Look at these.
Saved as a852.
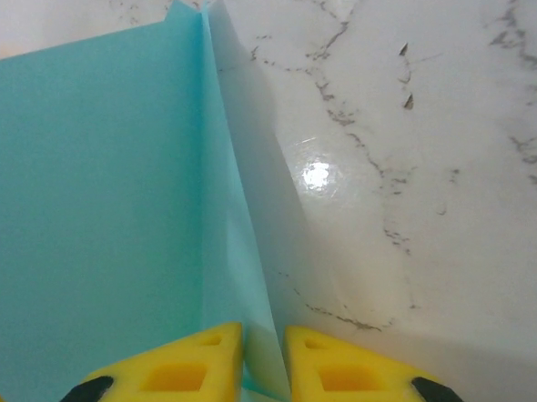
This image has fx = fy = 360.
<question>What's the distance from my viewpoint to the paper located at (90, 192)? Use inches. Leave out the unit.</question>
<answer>3.5</answer>
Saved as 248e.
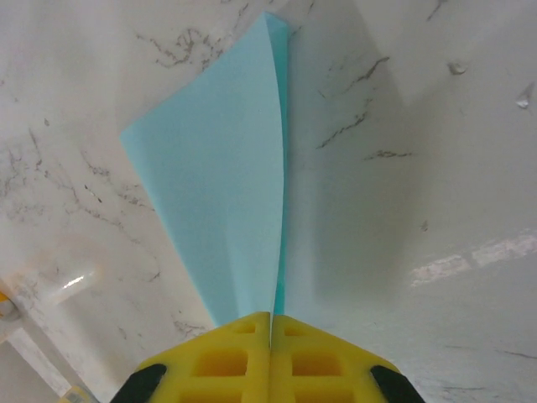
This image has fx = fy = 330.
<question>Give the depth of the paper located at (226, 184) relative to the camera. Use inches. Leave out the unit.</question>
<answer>4.6</answer>
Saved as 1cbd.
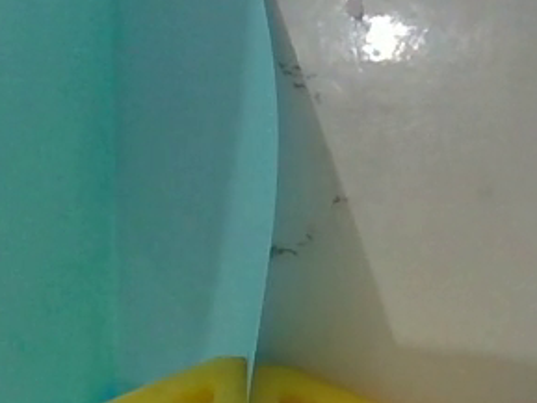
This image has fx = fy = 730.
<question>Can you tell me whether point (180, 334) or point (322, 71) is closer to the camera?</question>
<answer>point (322, 71)</answer>
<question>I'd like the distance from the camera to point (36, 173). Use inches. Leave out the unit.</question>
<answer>3.8</answer>
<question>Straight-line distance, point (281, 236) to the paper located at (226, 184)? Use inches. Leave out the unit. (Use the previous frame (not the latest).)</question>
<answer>1.1</answer>
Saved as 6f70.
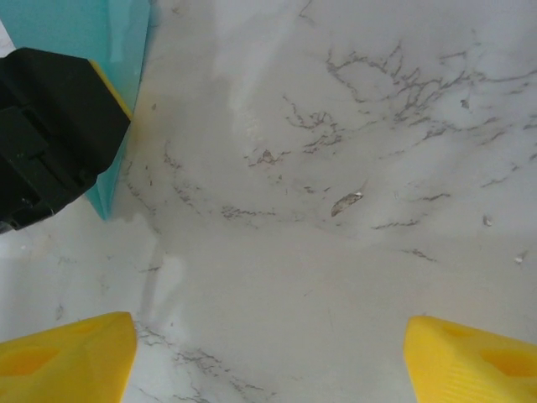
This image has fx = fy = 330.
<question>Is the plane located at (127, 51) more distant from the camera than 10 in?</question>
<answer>no</answer>
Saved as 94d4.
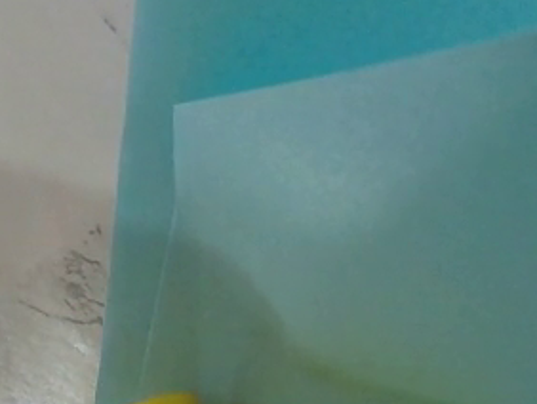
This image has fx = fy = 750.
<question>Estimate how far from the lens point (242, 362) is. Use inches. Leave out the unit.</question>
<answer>3.5</answer>
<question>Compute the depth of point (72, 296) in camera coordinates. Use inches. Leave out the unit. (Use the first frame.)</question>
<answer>3.5</answer>
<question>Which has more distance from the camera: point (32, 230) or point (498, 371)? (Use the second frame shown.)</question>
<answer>point (32, 230)</answer>
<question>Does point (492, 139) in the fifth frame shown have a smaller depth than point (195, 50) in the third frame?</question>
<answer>yes</answer>
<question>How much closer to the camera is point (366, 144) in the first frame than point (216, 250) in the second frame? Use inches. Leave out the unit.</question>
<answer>2.4</answer>
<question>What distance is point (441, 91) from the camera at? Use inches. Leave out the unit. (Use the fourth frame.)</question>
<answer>4.6</answer>
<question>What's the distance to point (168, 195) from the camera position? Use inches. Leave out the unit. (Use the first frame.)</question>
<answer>4.0</answer>
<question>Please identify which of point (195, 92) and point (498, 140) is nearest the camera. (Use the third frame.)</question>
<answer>point (498, 140)</answer>
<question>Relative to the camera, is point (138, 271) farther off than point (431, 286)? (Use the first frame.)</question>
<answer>yes</answer>
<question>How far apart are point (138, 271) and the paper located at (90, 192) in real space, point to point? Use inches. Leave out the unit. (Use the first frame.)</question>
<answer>1.0</answer>
